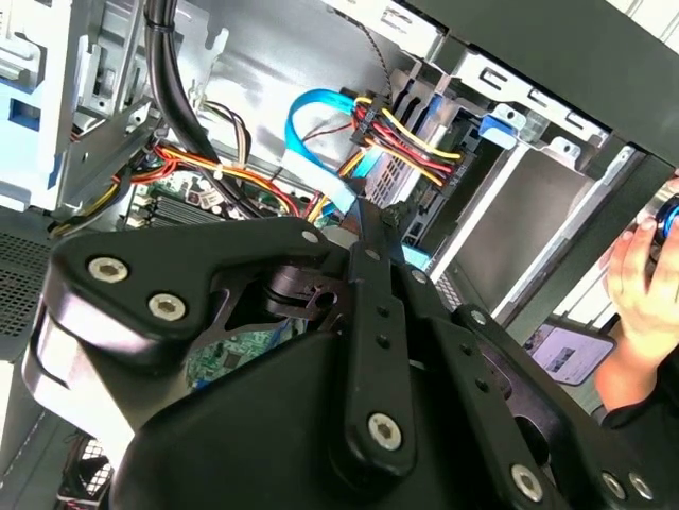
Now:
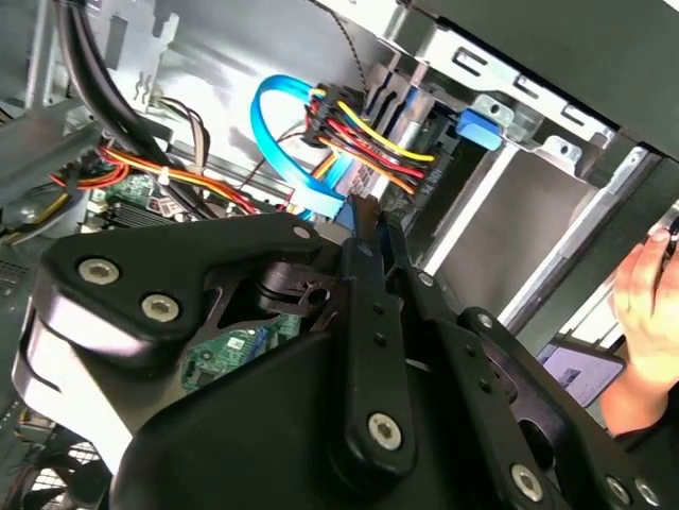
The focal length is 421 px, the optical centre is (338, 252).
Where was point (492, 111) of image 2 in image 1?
[509, 116]
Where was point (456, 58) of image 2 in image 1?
[483, 76]
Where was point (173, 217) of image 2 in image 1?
[210, 209]
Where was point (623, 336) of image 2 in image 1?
[616, 315]
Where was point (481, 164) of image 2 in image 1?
[498, 160]
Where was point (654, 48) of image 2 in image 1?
[639, 67]
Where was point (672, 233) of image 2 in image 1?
[658, 221]
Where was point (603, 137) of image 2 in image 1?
[598, 138]
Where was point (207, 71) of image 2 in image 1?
[242, 76]
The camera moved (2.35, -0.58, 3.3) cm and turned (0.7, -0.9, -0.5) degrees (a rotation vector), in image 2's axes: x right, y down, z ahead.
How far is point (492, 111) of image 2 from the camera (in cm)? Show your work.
In image 1: (509, 116)
Lens distortion: small
Without the rotation = (509, 116) rotated by (-0.7, 0.9, 0.5) degrees = (517, 122)
Disparity in x = 517 - 492 = 25 px
Pixels from centre = 517 - 338 = 179 px
Depth = (focal length * move right - pixels from centre * move ahead) / disparity = (421 * 2.35 - 179 * 3.3) / 25 = (989.35 - 590.7) / 25 = 398.65 / 25 = 15.9 cm
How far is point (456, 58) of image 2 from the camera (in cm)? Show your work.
In image 1: (483, 76)
Lens distortion: small
Without the rotation = (483, 76) rotated by (-0.7, 0.9, 0.5) degrees = (491, 82)
Disparity in x = 491 - 456 = 35 px
Pixels from centre = 491 - 338 = 153 px
Depth = (focal length * move right - pixels from centre * move ahead) / disparity = (421 * 2.35 - 153 * 3.3) / 35 = (989.35 - 504.9) / 35 = 484.45 / 35 = 13.8 cm
